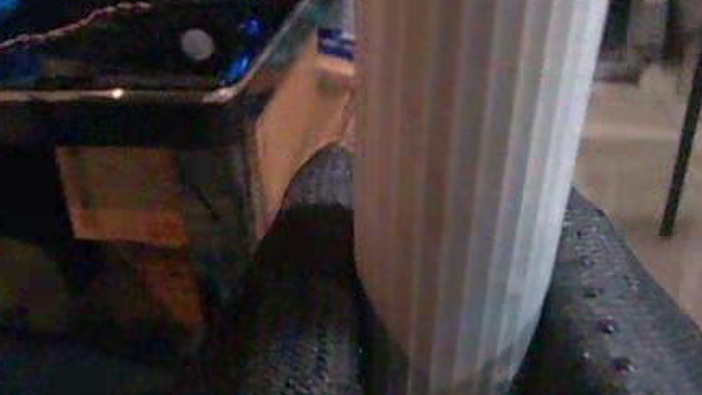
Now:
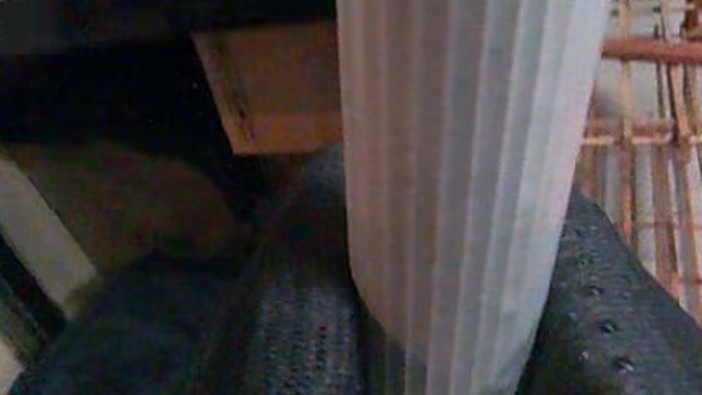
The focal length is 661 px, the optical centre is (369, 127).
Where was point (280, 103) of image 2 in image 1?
[120, 201]
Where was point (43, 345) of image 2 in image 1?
out of view
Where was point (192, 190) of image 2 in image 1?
[33, 269]
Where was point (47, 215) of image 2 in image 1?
out of view
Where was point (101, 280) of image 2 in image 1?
out of view
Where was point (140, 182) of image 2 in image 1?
out of view
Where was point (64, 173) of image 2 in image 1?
out of view
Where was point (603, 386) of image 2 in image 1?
on the gripper
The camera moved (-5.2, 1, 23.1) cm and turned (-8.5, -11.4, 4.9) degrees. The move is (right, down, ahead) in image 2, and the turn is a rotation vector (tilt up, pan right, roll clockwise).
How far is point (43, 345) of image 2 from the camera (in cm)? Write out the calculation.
Match in image 1: out of view, so can't triangulate
Estimated depth ≈ 100.8 cm
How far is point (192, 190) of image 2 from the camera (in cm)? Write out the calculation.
Match in image 1: (33, 269)
Lens distortion: small
Corrected for the turn = (33, 269) rotated by (8.5, 11.4, -4.9) degrees = (198, 182)
Disparity in y = 182 - 190 = -8 px, too small to triangulate
Estimated depth ≈ 87.8 cm
